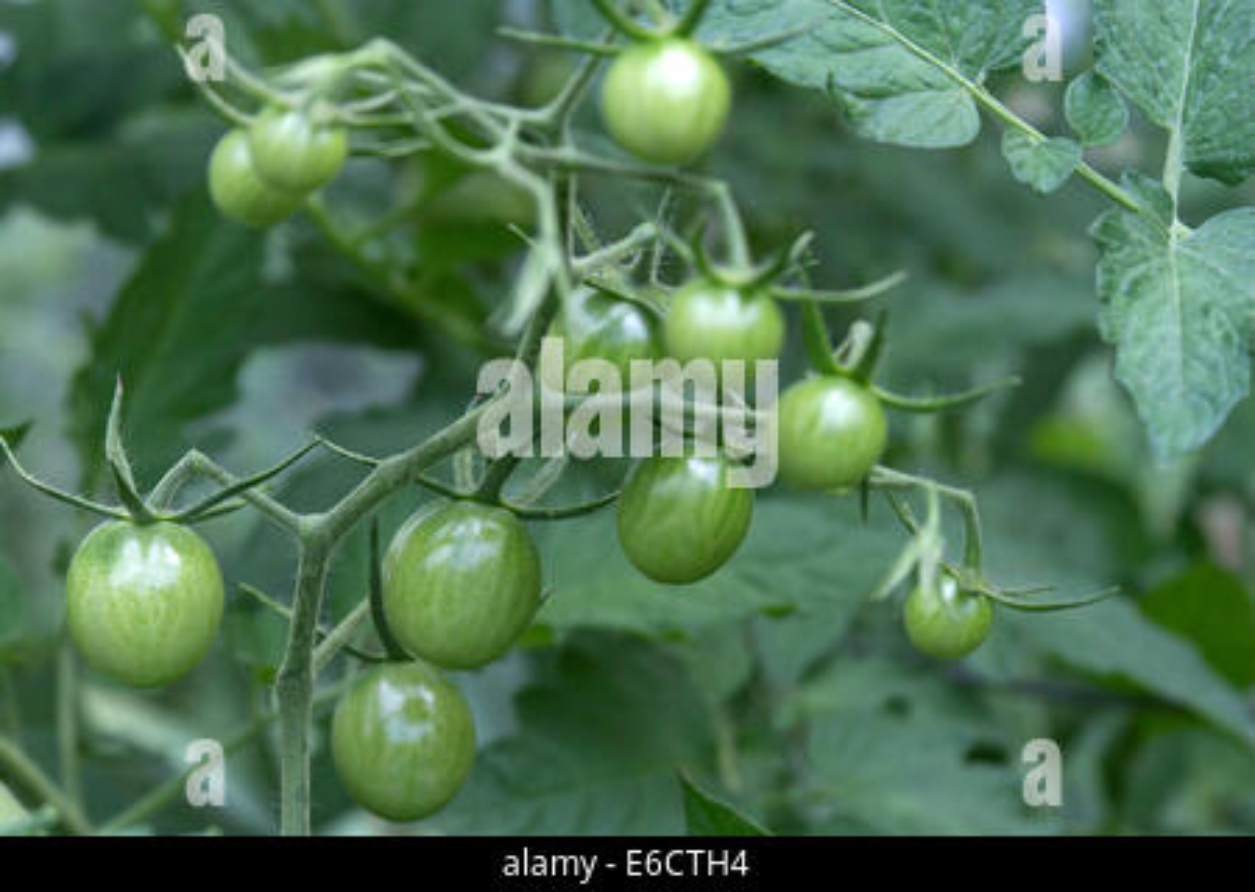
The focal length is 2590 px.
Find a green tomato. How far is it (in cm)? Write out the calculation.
Location: (143, 600)
Opposite edges: (135, 525), (154, 684)
Size in pixels = √((154 − 135)² + (684 − 525)²) = 160 px
True size ≈ 2.5 cm
Distance = focal length × true size ÷ size in pixels = 2590 × 2.5 ÷ 160 = 40.5 cm
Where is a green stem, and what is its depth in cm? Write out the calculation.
Location: (299, 687)
Opposite edges: (288, 834), (310, 542)
Size in pixels = √((310 − 288)² + (834 − 542)²) = 293 px
True size ≈ 4.6 cm
Distance = focal length × true size ÷ size in pixels = 2590 × 4.6 ÷ 293 = 40.7 cm
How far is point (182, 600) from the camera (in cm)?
40.2
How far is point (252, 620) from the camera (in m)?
0.55
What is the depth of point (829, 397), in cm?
36.9
